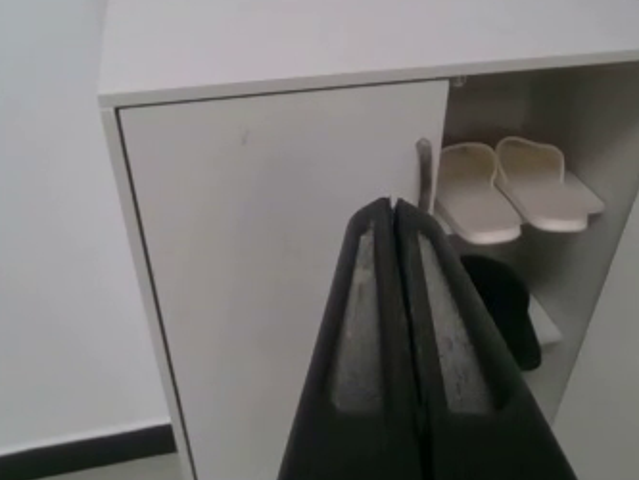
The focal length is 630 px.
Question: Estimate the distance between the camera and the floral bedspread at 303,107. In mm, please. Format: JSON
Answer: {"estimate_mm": null}

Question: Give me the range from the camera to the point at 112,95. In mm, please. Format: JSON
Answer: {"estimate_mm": 380}

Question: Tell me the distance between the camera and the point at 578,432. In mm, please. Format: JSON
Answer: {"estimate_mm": 755}

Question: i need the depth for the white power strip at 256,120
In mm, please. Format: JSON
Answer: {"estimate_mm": null}

